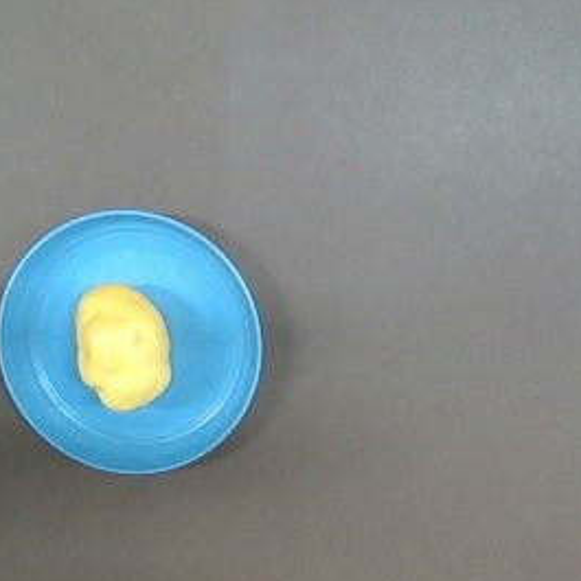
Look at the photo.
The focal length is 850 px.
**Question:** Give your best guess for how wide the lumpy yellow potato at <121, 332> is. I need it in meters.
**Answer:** 0.063m

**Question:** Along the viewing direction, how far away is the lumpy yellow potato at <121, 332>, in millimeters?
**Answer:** 590mm

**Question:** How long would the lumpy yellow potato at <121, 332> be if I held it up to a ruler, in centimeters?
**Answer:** 8.9cm

